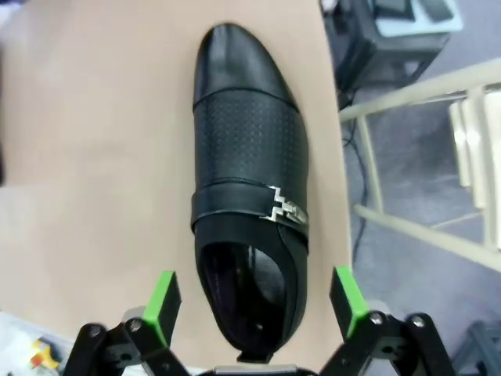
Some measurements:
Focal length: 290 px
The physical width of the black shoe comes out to 81 millimetres.
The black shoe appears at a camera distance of 173 millimetres.
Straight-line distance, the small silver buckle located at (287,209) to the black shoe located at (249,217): 28 millimetres.
